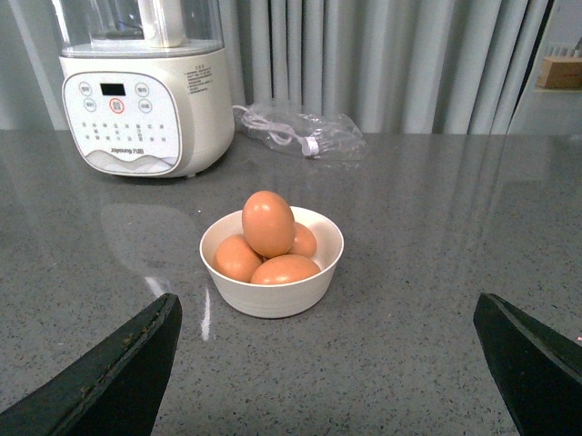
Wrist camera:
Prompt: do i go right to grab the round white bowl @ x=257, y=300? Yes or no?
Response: No.

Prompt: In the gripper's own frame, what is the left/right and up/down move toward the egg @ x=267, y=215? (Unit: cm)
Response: 2.7 cm left; 6.6 cm down.

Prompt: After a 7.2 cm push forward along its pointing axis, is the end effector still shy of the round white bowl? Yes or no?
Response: Yes.

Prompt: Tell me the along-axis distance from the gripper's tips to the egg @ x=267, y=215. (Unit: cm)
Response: 17.0 cm.

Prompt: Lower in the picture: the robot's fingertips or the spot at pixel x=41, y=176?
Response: The robot's fingertips.

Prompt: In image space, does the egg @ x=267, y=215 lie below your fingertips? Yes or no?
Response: No.

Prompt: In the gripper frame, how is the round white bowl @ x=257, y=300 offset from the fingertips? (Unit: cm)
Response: 3.4 cm left; 11.6 cm down; 12.9 cm forward.

